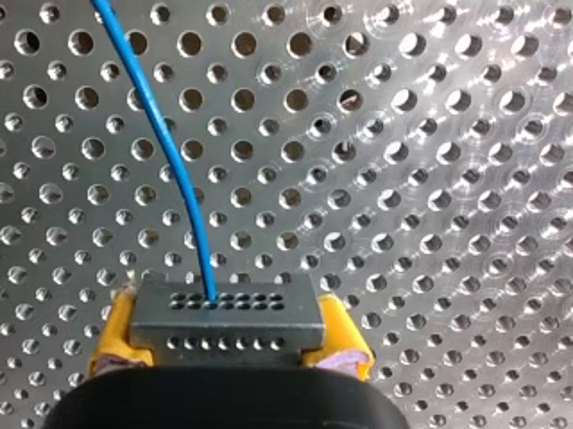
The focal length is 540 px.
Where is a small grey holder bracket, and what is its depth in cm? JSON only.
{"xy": [251, 329], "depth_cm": 10.6}
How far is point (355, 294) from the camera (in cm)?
24.2
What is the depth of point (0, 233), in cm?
23.5
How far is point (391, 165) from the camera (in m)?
0.215
